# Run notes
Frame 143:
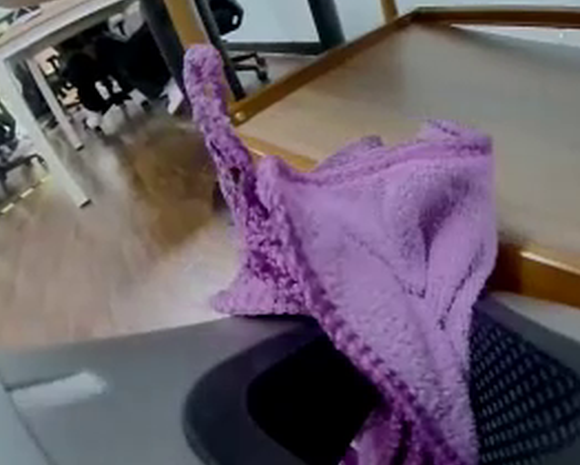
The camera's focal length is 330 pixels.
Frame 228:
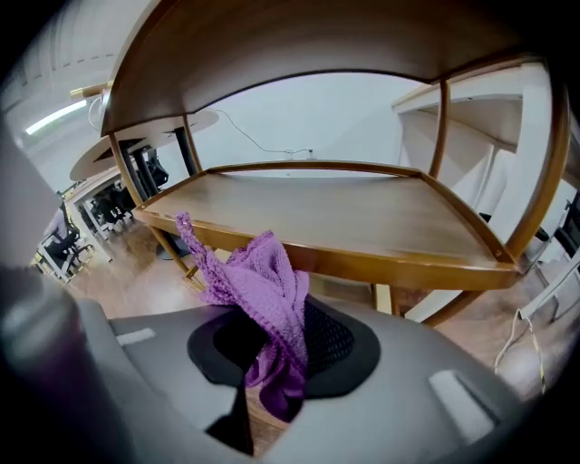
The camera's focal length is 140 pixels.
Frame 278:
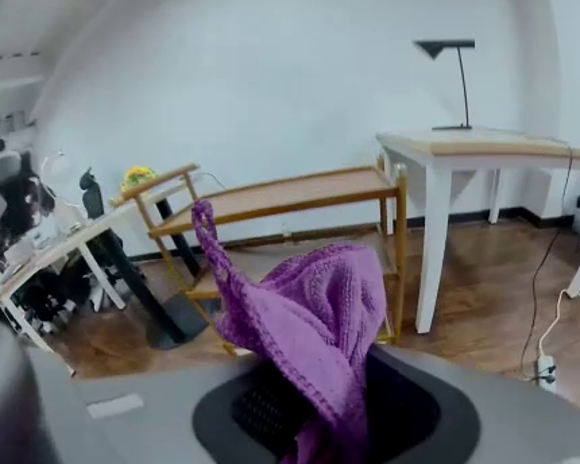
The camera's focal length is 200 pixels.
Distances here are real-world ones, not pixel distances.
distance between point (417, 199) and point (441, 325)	0.88 meters
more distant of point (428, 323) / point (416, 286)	point (416, 286)
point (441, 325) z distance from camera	0.65 meters
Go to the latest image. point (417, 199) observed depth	1.20 meters
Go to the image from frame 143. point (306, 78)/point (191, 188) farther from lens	point (191, 188)
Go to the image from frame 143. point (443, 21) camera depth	0.29 meters
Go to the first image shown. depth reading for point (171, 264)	1.03 meters
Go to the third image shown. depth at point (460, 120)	0.90 meters
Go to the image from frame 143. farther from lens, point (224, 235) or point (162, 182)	point (162, 182)
